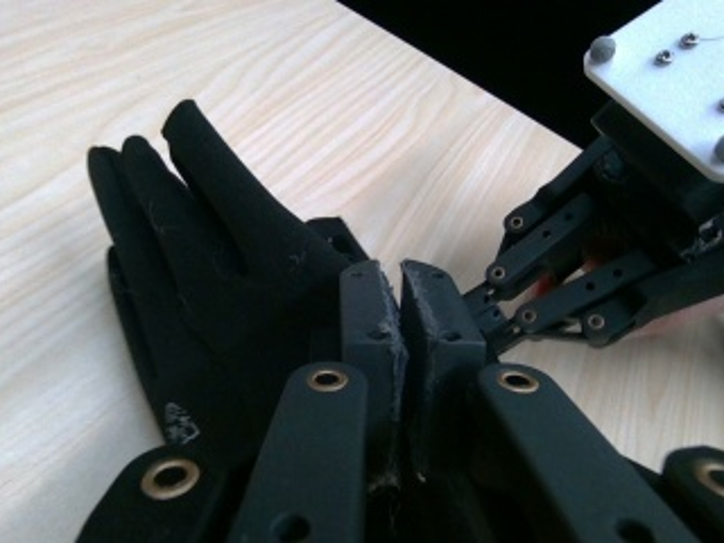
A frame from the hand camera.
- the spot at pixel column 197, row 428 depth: 13.4 cm.
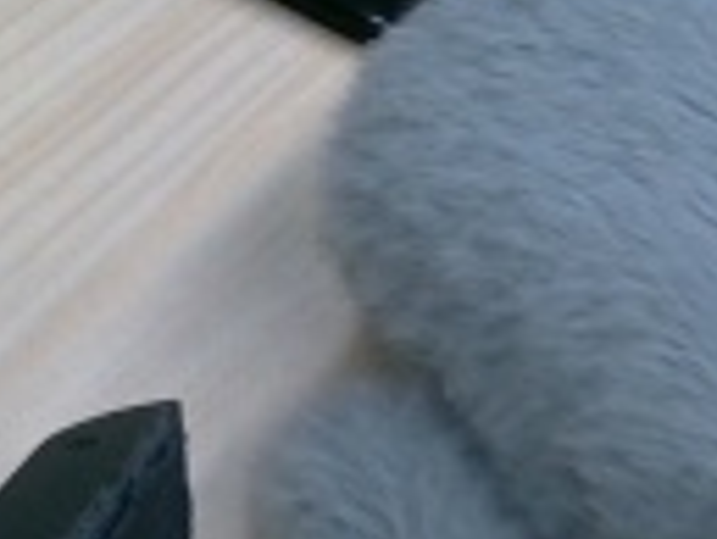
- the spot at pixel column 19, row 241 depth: 21.5 cm.
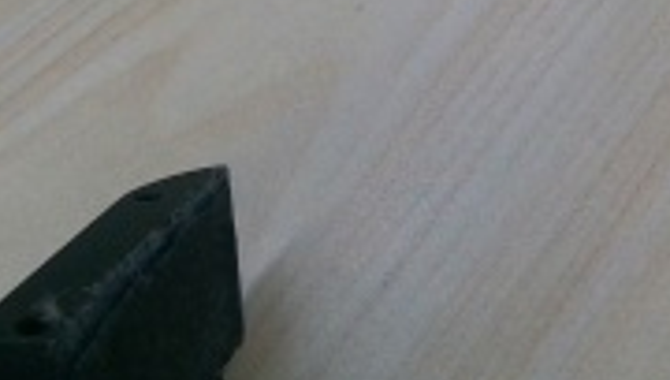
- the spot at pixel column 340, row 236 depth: 11.1 cm.
